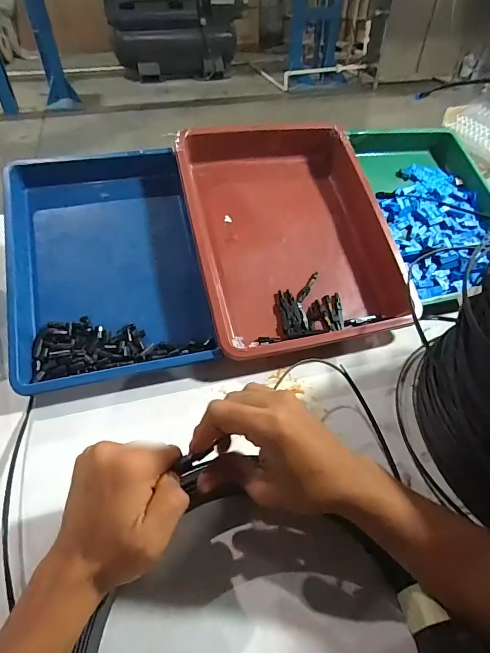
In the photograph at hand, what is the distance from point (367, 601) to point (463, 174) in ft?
2.13

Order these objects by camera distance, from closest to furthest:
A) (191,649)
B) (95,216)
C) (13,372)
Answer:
(191,649) → (13,372) → (95,216)

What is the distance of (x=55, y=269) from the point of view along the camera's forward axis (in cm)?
49.1

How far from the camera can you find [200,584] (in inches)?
12.32

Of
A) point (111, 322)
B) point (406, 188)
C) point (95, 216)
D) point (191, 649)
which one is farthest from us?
point (406, 188)

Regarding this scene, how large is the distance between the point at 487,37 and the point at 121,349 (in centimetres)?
172.8

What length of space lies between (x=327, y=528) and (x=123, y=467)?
0.637 feet

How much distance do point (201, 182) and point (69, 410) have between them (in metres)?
0.36

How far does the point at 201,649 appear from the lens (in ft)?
0.93

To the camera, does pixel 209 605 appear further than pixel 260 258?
No

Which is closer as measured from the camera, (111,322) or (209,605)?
(209,605)

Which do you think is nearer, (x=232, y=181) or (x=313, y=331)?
(x=313, y=331)

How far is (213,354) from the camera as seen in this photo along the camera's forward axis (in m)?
0.45

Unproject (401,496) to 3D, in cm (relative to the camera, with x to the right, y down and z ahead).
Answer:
(11.2, 12.2, 27.5)

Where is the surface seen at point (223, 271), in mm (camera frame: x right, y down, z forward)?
(-30, -75, 528)

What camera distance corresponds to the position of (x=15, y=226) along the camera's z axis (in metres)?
0.48

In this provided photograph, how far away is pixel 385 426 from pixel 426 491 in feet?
0.24

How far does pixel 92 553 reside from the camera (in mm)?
247

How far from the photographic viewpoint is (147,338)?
1.559 feet

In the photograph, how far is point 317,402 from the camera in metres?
0.44

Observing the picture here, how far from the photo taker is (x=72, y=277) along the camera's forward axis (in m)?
0.49

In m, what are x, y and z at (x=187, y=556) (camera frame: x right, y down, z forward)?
(-0.049, 0.195, 0.325)

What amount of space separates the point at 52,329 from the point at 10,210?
6.52 inches
